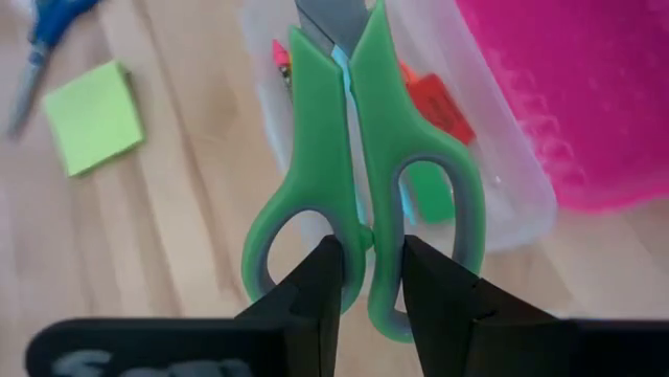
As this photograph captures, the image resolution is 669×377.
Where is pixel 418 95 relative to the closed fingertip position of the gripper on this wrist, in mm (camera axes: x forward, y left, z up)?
(108, -43, 78)

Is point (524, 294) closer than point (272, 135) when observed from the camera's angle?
Yes

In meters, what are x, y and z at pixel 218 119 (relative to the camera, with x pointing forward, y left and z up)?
(0.269, 0.093, 0.055)

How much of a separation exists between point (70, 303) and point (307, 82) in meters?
0.298

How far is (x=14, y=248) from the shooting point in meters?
0.290

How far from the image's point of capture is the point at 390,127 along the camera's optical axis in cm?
8.7

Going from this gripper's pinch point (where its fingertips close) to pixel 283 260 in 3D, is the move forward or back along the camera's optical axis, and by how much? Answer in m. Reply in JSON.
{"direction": "forward", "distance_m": 0.125}

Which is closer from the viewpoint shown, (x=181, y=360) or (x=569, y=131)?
(x=181, y=360)

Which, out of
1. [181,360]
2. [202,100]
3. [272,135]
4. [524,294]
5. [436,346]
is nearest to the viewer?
[181,360]

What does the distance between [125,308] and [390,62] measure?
0.272m

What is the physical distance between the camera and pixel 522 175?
20.7 cm

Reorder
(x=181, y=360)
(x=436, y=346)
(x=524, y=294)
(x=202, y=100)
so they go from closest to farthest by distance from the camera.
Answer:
(x=181, y=360) < (x=436, y=346) < (x=524, y=294) < (x=202, y=100)

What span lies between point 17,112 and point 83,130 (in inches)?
3.85

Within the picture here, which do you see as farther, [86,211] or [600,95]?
[86,211]

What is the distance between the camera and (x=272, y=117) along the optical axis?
258mm

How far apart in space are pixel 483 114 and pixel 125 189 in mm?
278

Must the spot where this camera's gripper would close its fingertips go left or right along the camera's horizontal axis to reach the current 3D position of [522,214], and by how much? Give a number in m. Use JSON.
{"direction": "right", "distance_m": 0.102}

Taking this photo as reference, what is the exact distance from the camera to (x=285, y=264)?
9.18 inches

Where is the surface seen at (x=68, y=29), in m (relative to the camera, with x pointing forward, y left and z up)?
(0.328, 0.262, 0.156)

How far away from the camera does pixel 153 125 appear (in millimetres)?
282

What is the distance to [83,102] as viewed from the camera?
0.285 meters

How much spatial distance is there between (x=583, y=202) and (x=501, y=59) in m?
0.107

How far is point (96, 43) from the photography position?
1.037 feet

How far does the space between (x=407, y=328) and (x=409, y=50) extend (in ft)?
0.659

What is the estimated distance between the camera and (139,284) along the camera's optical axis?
25.5cm

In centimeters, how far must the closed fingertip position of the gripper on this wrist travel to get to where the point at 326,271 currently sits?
3.4

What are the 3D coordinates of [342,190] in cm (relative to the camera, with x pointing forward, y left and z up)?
(9.0, -0.2, 0.0)
